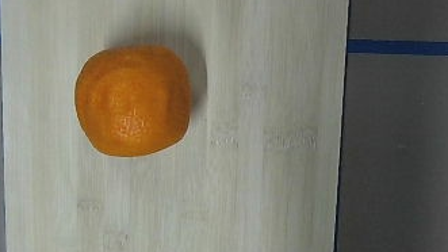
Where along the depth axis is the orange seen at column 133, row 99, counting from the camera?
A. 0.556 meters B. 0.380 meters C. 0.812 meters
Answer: B
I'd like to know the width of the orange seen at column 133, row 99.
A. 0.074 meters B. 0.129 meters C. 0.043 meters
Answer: A
